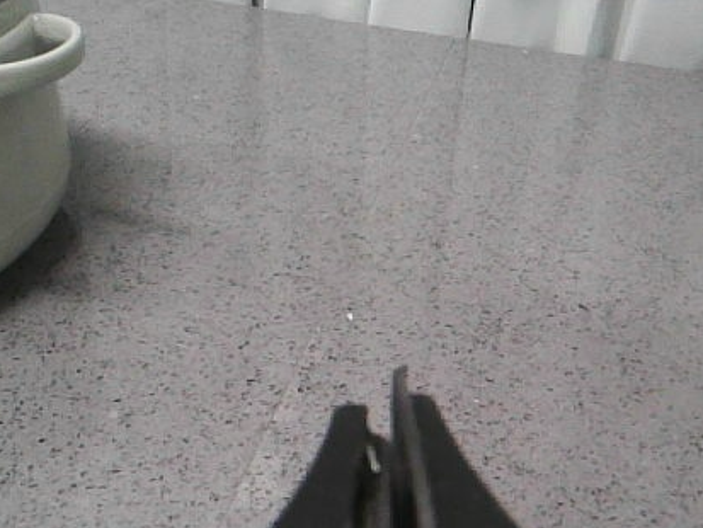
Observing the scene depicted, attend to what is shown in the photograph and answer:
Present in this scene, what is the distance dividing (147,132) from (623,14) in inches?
16.09

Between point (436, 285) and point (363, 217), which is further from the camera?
point (363, 217)

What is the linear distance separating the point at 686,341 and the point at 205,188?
278 millimetres

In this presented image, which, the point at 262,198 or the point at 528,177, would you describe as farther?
the point at 528,177

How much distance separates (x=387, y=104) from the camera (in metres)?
0.61

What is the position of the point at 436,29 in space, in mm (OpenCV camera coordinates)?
(75, -207, 733)

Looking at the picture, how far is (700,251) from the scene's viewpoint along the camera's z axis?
0.47 metres

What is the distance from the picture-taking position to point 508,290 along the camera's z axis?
0.43m

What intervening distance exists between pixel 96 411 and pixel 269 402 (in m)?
0.07

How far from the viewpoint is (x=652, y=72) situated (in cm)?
68.9

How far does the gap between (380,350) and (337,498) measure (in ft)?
0.99

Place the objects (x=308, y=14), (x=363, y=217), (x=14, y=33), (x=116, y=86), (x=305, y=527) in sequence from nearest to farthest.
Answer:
(x=305, y=527) < (x=14, y=33) < (x=363, y=217) < (x=116, y=86) < (x=308, y=14)

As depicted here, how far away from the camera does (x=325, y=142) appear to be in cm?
55.6

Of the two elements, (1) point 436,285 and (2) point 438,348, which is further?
(1) point 436,285

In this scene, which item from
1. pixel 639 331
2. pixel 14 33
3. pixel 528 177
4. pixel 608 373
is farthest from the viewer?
pixel 528 177

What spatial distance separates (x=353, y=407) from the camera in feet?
0.36

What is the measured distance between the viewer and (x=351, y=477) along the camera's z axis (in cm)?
9.2

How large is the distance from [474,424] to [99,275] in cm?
20.0

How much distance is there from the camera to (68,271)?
16.70 inches

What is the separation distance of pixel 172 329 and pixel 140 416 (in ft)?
0.18

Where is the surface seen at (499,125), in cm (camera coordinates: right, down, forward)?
(10.5, -9.9, 59.0)

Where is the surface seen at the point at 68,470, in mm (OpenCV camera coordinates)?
(-107, 78, 324)

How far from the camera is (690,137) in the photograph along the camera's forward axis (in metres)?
0.59
